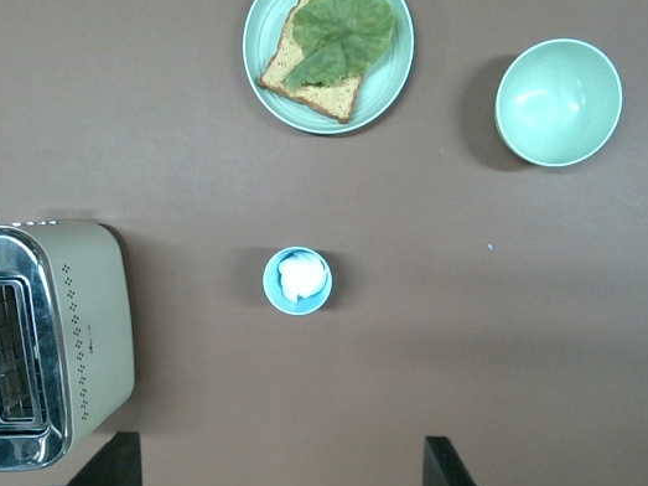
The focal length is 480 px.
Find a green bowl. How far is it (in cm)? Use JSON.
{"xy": [559, 94], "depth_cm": 55.6}
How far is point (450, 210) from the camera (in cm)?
59.5
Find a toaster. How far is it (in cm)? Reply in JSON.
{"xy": [41, 288], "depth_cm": 45.6}
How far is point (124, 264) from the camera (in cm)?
62.8
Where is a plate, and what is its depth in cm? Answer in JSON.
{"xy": [368, 101], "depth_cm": 57.4}
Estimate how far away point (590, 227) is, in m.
0.59
